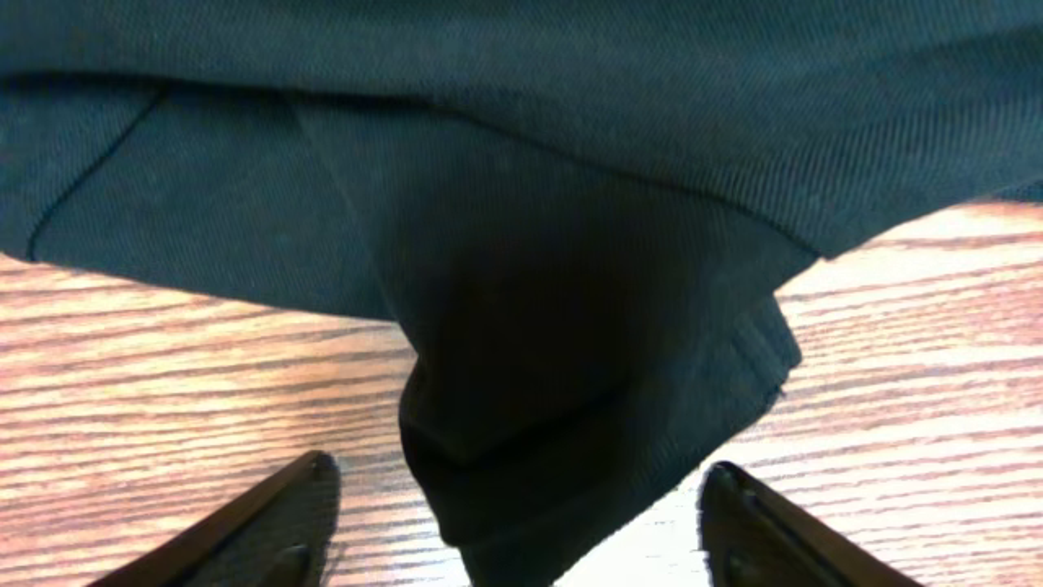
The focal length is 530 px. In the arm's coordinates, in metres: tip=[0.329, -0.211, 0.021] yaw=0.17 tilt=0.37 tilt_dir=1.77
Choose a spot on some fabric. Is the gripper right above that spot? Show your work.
Fabric: pixel (541, 178)
Where the gripper would land: (520, 441)
Gap right in the picture ≈ 0.004 m
Gap up in the picture ≈ 0.057 m
Picture right, in the arm's axes = (cos(yaw), sin(yaw)) = (cos(0.17), sin(0.17)) = (0.986, 0.169)
Picture up, in the arm's axes = (-sin(yaw), cos(yaw)) = (-0.169, 0.986)
Move = gap right × picture right + gap up × picture up = 0.004 × (0.986, 0.169) + 0.057 × (-0.169, 0.986) = (-0.006, 0.057) m
New position = tip + move = (0.329, -0.211) + (-0.006, 0.057) = (0.323, -0.154) m
Length of the move = √((-0.006)² + 0.057²) = 0.057 m
Lined up (within 0.02 m)? 0.057 ≥ 0.02, so no
